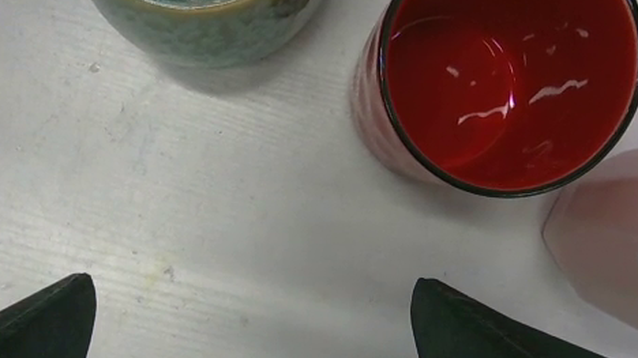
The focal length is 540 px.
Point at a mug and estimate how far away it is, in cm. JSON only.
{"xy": [498, 85], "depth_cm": 25.1}
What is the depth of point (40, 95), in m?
0.26
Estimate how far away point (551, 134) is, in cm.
20.9
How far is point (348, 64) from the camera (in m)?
0.26
